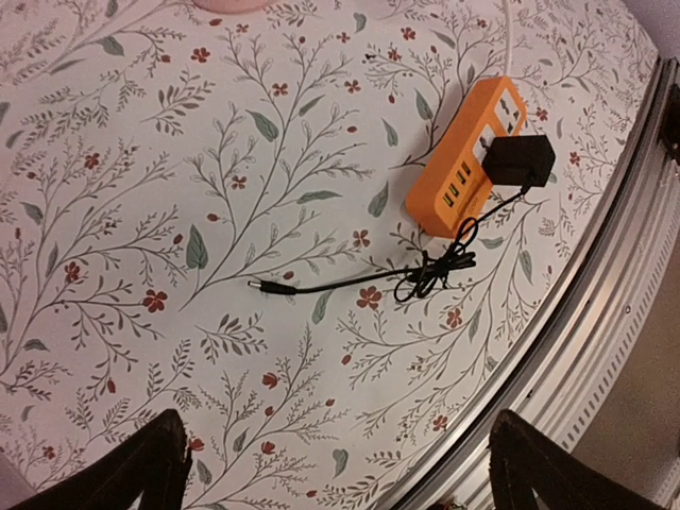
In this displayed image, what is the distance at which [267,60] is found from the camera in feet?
0.913

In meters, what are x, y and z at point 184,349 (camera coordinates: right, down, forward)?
(-0.113, 0.073, 0.246)

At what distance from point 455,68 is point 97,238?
35.5 cm

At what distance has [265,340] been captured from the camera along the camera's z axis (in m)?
0.258

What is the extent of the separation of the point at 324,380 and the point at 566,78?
0.438m

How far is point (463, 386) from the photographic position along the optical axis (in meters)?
0.287

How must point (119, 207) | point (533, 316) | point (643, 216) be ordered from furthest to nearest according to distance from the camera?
point (643, 216)
point (533, 316)
point (119, 207)

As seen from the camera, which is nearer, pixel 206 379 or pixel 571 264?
pixel 206 379

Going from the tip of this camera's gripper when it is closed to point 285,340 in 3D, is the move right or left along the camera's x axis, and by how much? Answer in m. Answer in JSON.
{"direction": "left", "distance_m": 0.038}

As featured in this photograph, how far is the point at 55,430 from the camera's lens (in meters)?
0.214

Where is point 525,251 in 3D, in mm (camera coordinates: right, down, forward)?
(178, 1, 311)

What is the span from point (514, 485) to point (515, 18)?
0.472 metres

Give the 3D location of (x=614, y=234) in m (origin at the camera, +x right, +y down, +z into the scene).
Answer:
(0.328, -0.018, 0.342)

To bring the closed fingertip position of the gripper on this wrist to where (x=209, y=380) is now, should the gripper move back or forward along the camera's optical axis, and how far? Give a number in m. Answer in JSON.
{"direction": "forward", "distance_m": 0.155}

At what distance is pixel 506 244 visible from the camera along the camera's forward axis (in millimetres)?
307

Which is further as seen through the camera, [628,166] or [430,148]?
[628,166]

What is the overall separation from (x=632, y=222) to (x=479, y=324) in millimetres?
276

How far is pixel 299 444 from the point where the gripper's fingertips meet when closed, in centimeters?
19.3

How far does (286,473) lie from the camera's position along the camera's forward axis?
25.1cm

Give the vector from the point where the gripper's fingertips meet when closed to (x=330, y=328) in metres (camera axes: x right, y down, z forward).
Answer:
(-0.005, 0.007, 0.176)

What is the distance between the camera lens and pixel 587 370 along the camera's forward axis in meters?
0.317

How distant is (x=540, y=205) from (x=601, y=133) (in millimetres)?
170

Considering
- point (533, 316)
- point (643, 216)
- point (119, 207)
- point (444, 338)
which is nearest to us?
point (119, 207)

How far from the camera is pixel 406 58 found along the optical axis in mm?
305

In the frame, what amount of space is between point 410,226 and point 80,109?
30.1cm

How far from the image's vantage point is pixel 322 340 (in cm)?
26.7
